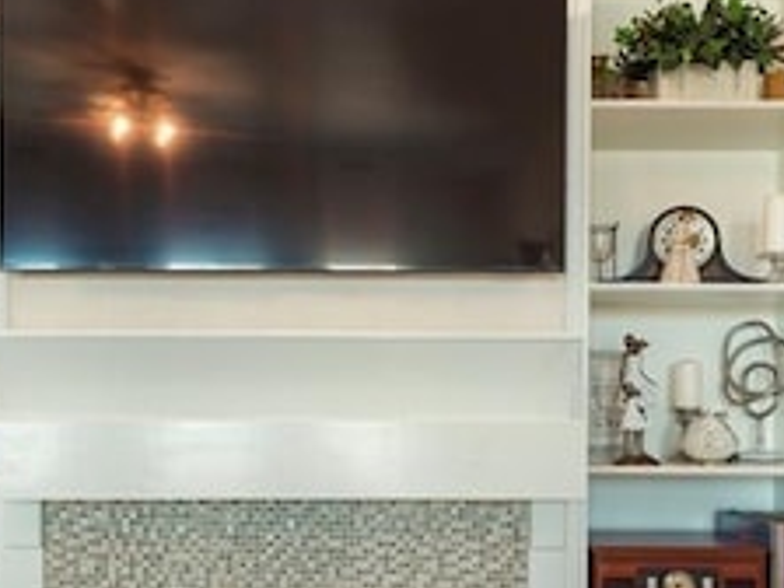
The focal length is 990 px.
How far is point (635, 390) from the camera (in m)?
2.388
